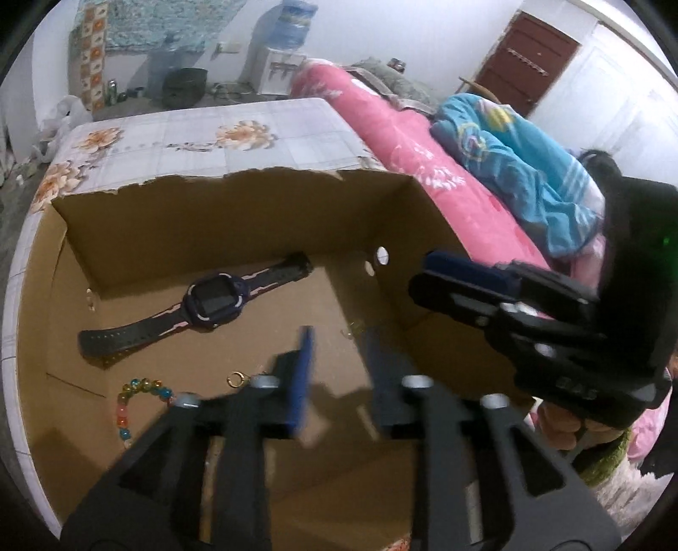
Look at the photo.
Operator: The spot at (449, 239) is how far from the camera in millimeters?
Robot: The estimated depth of the spot at (449, 239) from the camera is 196 millimetres.
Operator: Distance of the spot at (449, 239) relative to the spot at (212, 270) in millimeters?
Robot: Between the spot at (212, 270) and the spot at (449, 239), the distance is 207 millimetres.
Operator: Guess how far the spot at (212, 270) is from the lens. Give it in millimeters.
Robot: By my estimate, the spot at (212, 270) is 216 millimetres from the camera.
